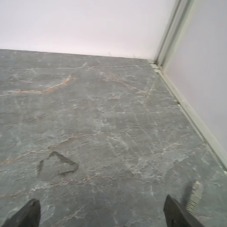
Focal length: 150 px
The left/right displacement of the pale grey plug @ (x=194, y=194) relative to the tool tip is 11.0 centimetres right.
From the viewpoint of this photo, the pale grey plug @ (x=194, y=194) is 17.1 centimetres away.
